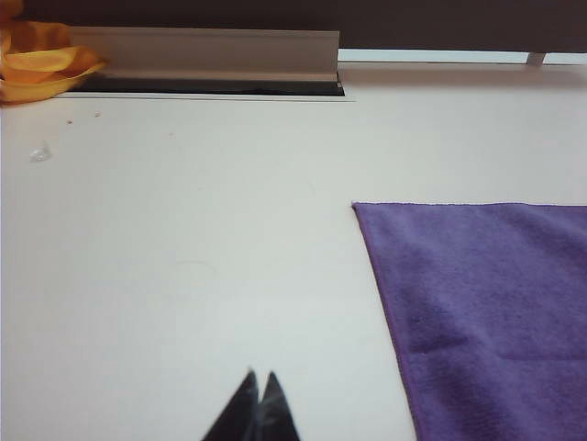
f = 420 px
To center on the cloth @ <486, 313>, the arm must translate right.
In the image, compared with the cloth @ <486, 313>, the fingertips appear lower.
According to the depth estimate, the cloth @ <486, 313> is 10 in from the camera.
